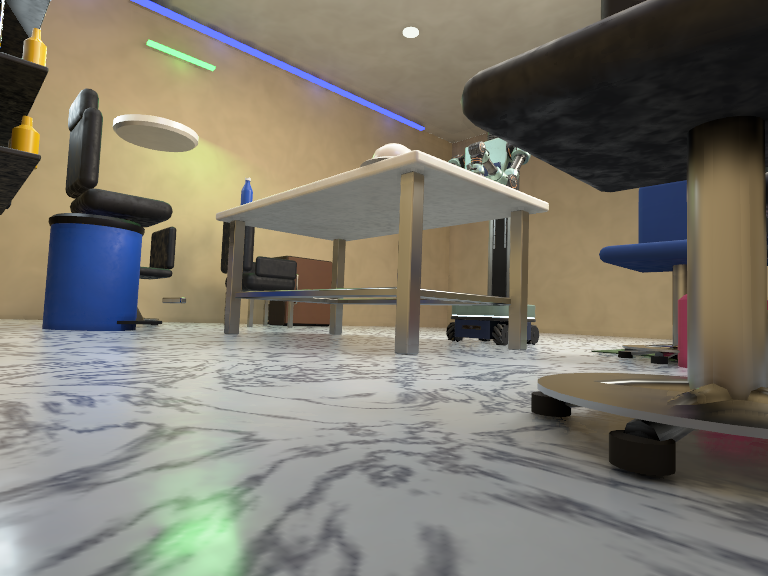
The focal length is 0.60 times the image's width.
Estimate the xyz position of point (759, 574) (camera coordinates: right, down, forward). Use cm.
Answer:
(21.2, 16.2, 26.3)

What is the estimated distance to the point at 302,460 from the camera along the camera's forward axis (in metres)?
0.44

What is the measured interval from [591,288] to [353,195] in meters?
5.19

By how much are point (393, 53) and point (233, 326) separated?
424.4 cm

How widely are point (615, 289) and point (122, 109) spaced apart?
6.15m

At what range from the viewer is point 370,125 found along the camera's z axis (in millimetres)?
7017

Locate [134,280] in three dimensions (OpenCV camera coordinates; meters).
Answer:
(-1.524, -0.046, 2.853)

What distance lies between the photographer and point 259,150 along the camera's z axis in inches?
225.84

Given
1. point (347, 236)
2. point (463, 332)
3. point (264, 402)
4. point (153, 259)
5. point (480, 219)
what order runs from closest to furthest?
point (264, 402)
point (480, 219)
point (463, 332)
point (347, 236)
point (153, 259)

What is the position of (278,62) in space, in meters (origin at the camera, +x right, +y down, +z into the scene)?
(-1.307, -2.794, 5.786)

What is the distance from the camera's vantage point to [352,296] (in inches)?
79.92

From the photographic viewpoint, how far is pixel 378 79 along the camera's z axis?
20.426 ft

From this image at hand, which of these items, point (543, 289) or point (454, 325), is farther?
point (543, 289)

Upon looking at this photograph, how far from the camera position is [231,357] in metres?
1.40

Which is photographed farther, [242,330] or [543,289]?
[543,289]

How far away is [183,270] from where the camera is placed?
5.08 metres

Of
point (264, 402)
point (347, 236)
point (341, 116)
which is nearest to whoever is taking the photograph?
point (264, 402)

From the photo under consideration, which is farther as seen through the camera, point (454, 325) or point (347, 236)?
point (347, 236)

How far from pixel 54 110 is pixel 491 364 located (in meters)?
4.78

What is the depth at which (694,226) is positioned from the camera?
0.58m

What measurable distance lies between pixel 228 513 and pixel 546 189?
7323 mm

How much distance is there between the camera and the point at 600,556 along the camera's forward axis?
277 mm

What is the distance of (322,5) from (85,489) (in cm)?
539.1
